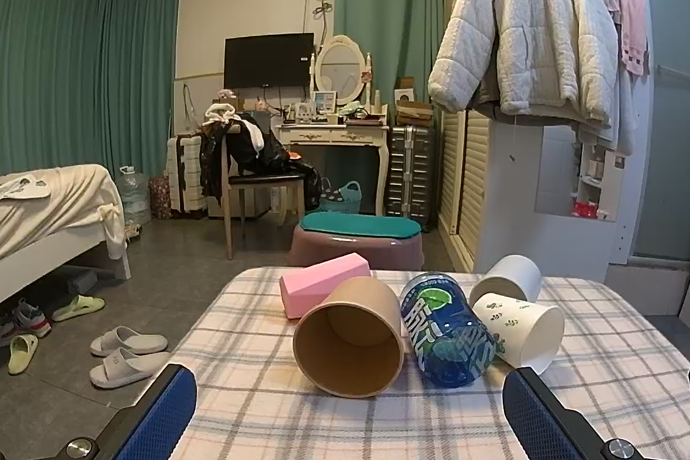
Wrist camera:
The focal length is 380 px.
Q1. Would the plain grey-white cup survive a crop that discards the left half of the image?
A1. yes

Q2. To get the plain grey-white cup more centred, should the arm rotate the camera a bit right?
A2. yes

